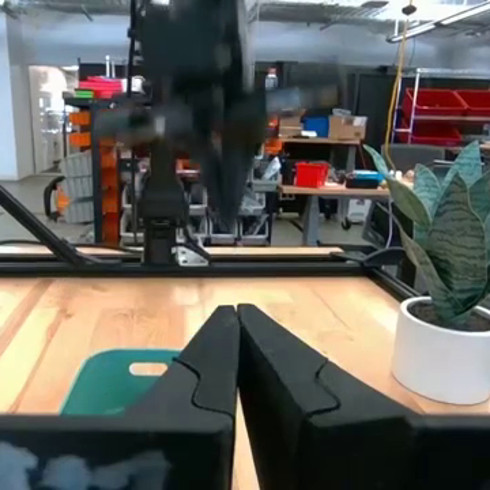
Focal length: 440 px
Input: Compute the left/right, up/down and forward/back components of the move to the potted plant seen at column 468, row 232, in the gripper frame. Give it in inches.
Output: right by 8.7in, then down by 2.4in, then forward by 9.9in
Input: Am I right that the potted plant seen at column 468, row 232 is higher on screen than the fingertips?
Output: yes
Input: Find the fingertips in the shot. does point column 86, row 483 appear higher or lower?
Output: lower
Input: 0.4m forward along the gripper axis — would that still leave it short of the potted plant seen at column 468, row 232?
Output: no
